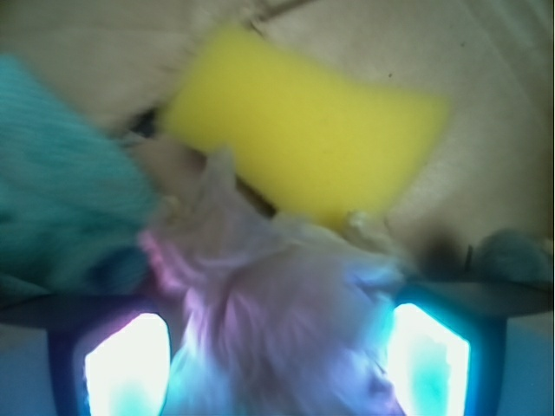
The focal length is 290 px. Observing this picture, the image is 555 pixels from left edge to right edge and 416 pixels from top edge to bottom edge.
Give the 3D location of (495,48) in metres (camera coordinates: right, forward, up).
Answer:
(0.073, 0.080, 0.051)

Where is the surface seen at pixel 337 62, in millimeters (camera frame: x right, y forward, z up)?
(21, 79, 42)

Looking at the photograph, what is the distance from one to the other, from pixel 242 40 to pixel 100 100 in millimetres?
43

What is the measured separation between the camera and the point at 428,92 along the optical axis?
8.2 centimetres

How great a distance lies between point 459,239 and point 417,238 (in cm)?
1.5

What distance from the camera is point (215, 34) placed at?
0.08 m

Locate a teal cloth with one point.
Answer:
(61, 191)

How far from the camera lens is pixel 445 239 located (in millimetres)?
90

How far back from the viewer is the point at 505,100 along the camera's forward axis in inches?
3.27

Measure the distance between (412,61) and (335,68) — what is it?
0.078 ft

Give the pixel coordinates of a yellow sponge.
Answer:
[303,143]

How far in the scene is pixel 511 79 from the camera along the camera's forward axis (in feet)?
0.27

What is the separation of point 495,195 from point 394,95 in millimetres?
47

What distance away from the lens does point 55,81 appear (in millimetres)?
76

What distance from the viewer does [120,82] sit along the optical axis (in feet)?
0.25

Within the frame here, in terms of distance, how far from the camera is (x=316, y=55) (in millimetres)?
79
